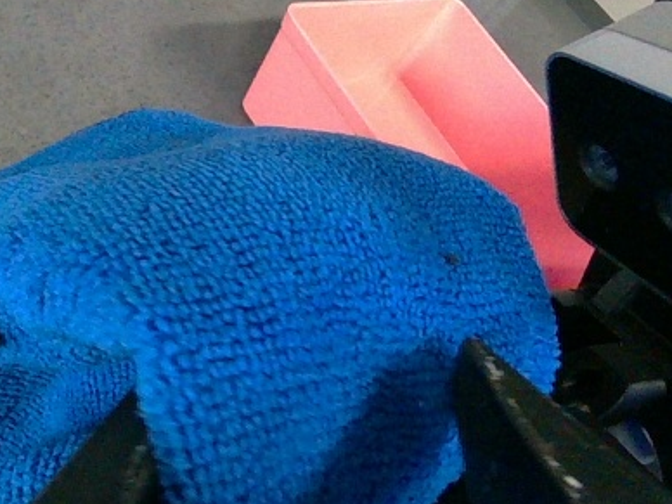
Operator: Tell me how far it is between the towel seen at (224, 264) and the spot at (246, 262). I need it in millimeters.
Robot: about 3 mm
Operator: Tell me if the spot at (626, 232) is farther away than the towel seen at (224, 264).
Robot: yes
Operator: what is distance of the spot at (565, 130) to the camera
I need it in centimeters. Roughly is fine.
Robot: about 14 cm
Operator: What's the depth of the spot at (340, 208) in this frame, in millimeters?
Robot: about 101 mm
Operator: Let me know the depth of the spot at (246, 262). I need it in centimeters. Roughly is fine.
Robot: about 9 cm
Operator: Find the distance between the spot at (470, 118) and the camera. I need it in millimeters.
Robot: about 683 mm
